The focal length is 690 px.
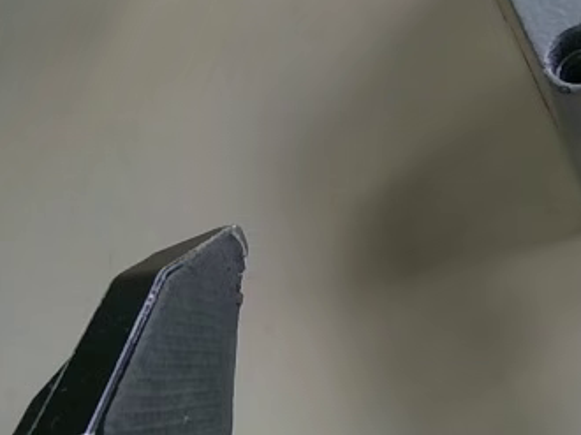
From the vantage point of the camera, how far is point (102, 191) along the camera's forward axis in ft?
0.635

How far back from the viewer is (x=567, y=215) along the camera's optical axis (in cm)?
12.5

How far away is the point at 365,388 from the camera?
0.134m

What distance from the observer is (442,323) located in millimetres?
131

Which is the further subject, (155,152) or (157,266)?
(155,152)

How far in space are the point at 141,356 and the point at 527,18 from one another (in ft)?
0.194

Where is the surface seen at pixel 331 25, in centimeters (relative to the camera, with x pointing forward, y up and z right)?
(17.1, 4.8, 1.0)

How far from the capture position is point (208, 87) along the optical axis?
0.610 feet

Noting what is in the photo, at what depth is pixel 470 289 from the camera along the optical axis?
13.0cm

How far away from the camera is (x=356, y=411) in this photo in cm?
13.4

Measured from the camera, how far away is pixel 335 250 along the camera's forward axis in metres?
0.148

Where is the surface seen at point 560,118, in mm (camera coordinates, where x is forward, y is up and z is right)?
(87, 13, 36)

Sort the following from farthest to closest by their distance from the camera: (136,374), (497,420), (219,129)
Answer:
(219,129)
(497,420)
(136,374)

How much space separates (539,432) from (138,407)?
0.073m

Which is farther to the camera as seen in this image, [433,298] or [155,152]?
[155,152]

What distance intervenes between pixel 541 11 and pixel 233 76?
0.369ft

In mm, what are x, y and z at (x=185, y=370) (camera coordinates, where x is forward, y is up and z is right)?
(82, -17, -12)

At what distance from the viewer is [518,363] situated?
120 millimetres

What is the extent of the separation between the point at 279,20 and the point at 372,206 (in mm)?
63

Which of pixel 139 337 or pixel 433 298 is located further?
pixel 433 298

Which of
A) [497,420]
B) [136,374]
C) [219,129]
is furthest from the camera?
[219,129]

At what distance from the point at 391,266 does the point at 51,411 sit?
8.4 centimetres
